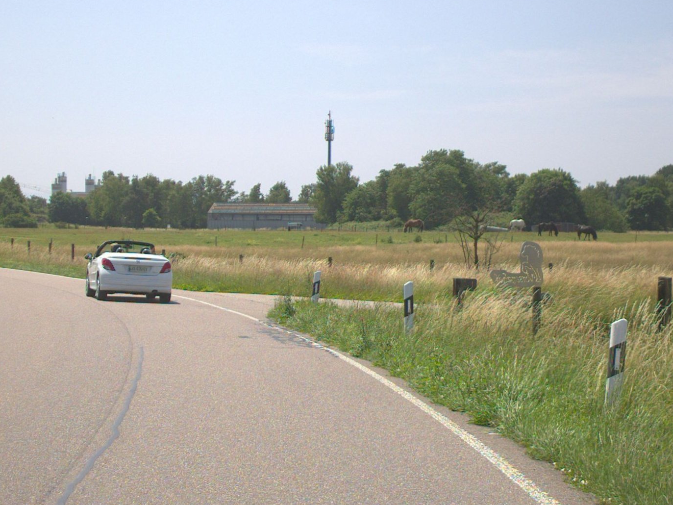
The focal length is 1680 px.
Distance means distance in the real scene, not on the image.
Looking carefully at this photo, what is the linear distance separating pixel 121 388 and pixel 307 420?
376 cm

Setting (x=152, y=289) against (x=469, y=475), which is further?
(x=152, y=289)

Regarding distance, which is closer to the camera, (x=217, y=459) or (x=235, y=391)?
(x=217, y=459)

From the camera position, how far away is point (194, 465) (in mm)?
12120

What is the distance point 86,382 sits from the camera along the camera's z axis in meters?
19.4

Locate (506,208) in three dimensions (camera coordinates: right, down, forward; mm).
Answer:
(4781, -1237, 47447)

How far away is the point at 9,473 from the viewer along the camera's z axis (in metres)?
11.8

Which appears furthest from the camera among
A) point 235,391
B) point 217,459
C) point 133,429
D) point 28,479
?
point 235,391

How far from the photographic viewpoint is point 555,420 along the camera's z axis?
44.9 ft

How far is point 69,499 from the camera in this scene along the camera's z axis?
34.6 feet

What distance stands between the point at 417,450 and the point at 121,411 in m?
3.83

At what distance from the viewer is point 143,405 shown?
54.5 ft

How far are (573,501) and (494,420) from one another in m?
4.16

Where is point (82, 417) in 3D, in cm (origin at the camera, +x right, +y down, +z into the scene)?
(-236, 152, 1557)

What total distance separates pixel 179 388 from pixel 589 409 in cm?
615

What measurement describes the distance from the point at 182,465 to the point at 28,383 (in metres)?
7.88

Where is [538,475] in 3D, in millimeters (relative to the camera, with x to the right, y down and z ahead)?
(1411, 1549, 11747)

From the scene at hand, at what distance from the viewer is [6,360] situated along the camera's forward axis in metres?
23.7

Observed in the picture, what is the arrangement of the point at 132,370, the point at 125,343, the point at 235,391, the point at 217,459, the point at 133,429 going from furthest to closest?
1. the point at 125,343
2. the point at 132,370
3. the point at 235,391
4. the point at 133,429
5. the point at 217,459

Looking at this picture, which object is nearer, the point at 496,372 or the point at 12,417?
the point at 12,417

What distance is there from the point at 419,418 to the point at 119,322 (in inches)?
700

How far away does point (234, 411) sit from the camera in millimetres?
16141

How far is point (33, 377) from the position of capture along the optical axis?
2040cm
